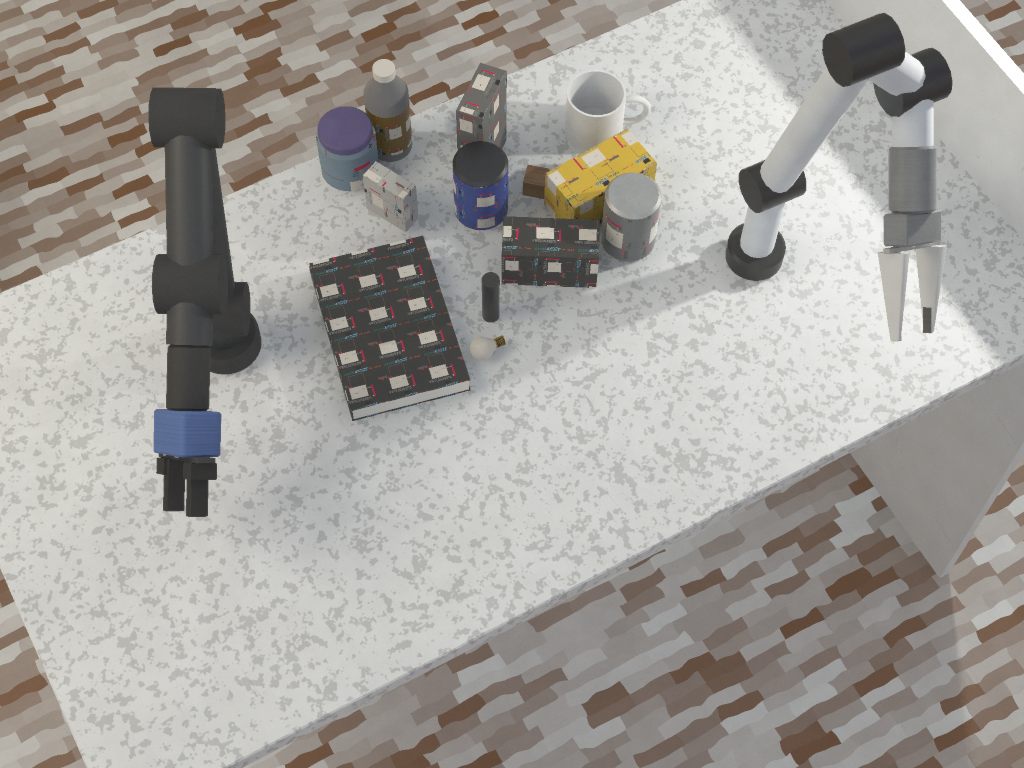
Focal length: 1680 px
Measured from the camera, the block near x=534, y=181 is 2.29 m away.
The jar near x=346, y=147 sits 2.23 m from the camera.
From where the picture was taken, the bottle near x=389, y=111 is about 2.24 m away.
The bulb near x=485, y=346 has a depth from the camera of 2.17 m.
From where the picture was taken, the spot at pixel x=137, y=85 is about 3.52 m away.
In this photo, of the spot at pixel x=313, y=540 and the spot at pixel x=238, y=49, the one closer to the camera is the spot at pixel x=313, y=540.
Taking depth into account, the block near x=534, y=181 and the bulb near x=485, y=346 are 0.27 m apart.
